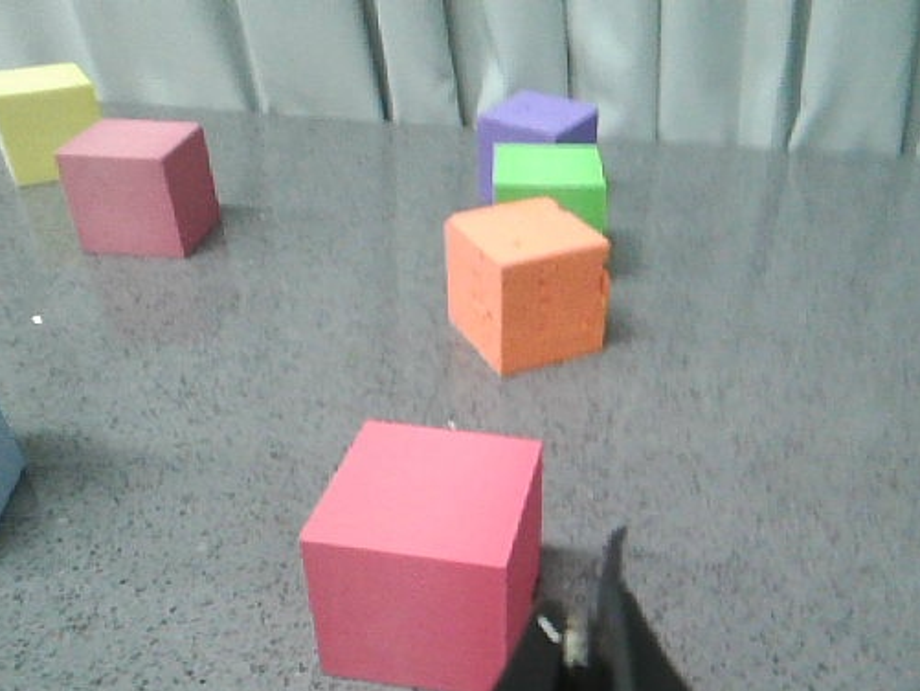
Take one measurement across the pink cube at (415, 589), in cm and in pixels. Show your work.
True size ≈ 8.3 cm
Edges: (404, 683), (435, 428)
Apparent size = sqrt((435 - 404)^2 + (683 - 428)^2) = 257 px
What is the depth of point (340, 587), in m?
0.271
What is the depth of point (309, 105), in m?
0.749
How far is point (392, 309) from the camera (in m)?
0.497
